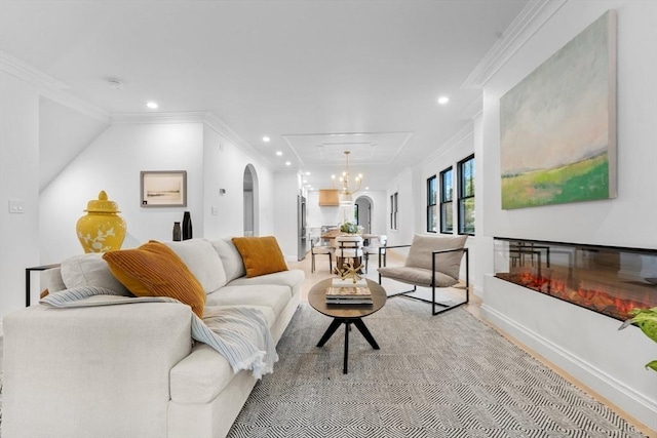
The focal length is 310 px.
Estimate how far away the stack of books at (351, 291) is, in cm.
227.0
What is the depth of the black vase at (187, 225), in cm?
418.8
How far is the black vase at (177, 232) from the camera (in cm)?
416.8
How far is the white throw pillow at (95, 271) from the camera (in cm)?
161.8
